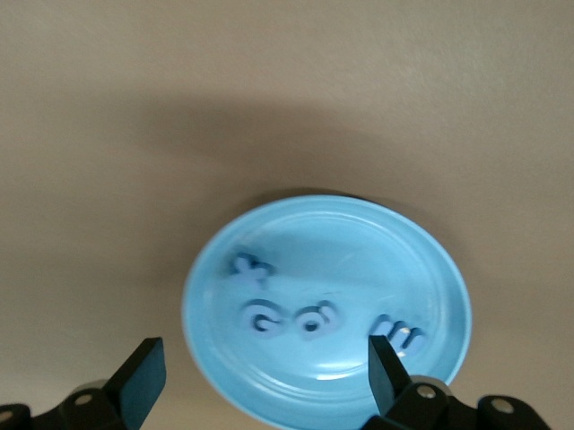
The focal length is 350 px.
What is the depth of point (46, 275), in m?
0.280
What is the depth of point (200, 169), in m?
0.239
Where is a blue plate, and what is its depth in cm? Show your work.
Pixel: (308, 275)
Endpoints: (202, 370), (444, 250)
Apparent size = sqrt((444 - 202)^2 + (370 - 250)^2) = 270 px
True size: about 19.5 cm
Depth = focal length * true size / apparent size = 350 * 19.5 / 270 = 25.3 cm
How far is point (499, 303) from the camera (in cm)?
24.6
